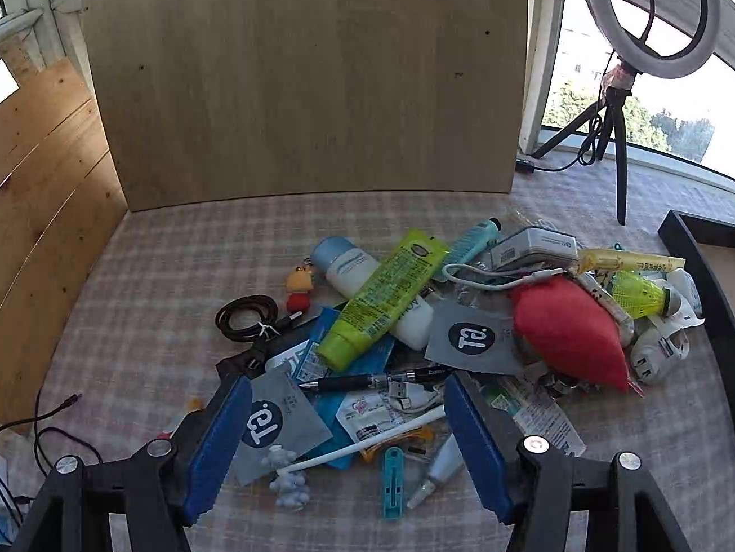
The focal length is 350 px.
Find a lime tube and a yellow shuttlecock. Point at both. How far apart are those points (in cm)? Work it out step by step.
Lime tube: at (383, 299), depth ≈ 28.2 cm
Yellow shuttlecock: at (642, 293), depth ≈ 22.7 cm
Difference across the image ≈ 23.5 cm
Depth difference = 28.2 − 22.7 = 5.5 cm
Total distance = √(difference across the image² + depth difference²) = √(23.5² + 5.5²) = 24.1 cm
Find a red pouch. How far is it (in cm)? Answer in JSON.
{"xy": [571, 333], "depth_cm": 19.5}
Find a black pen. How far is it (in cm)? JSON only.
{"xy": [371, 382], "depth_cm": 24.9}
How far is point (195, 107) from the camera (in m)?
0.35
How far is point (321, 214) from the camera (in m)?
0.41
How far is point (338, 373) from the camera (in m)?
0.26
